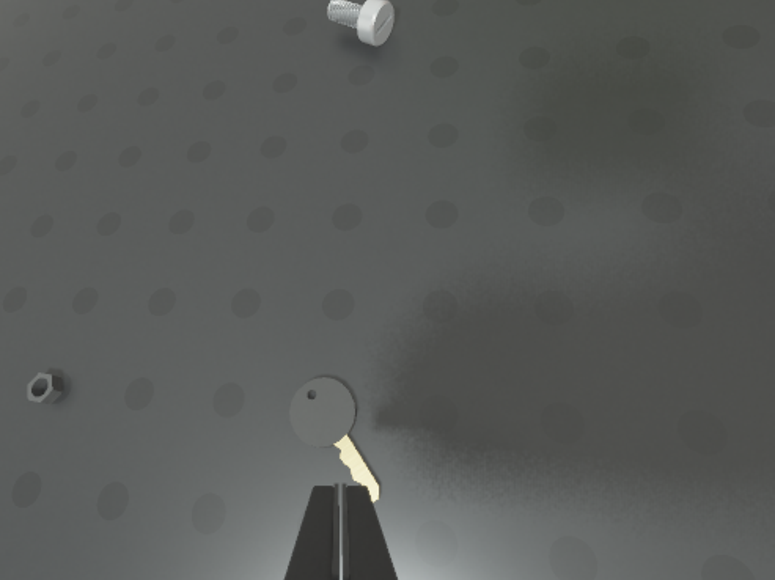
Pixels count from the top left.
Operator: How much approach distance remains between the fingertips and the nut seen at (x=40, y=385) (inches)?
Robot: 3.7 inches
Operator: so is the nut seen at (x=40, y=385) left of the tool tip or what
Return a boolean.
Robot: true
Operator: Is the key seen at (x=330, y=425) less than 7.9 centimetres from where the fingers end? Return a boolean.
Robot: true
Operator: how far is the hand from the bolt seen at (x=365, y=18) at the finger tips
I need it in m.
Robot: 0.230 metres
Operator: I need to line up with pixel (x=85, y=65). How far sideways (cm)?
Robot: 17.0 centimetres left
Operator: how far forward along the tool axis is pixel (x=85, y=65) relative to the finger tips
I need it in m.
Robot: 0.191 metres
